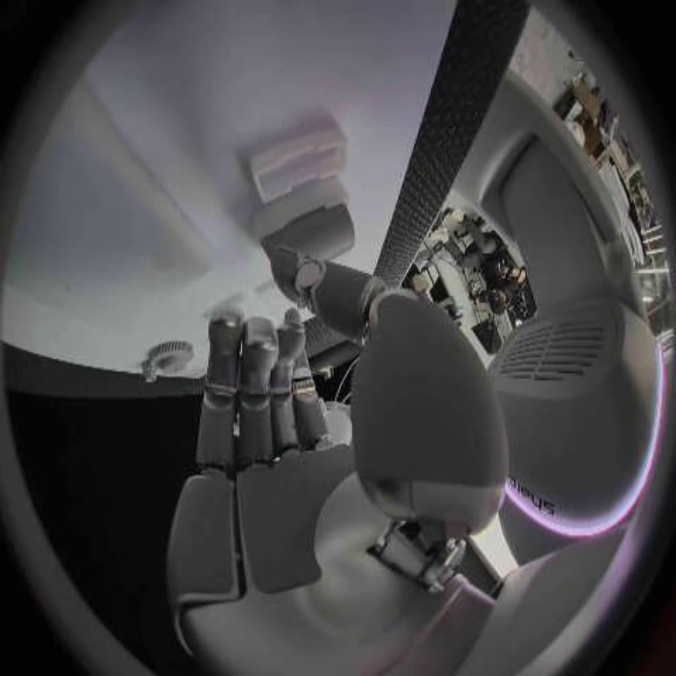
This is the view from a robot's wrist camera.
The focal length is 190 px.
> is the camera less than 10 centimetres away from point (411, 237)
nope
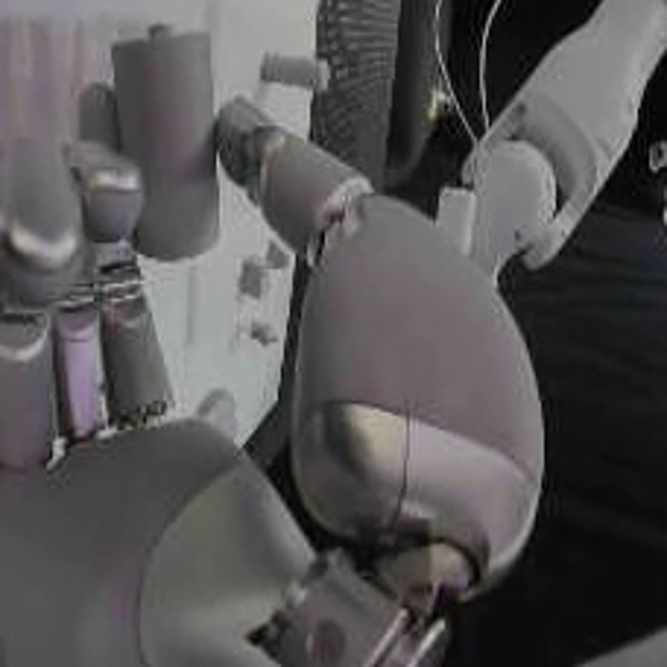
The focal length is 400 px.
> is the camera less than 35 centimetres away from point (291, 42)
yep
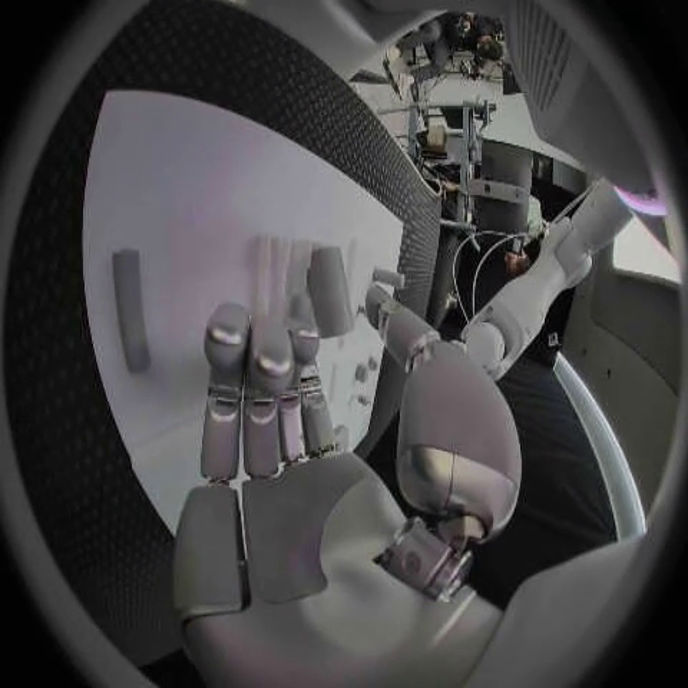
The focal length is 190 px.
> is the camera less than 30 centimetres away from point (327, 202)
yep
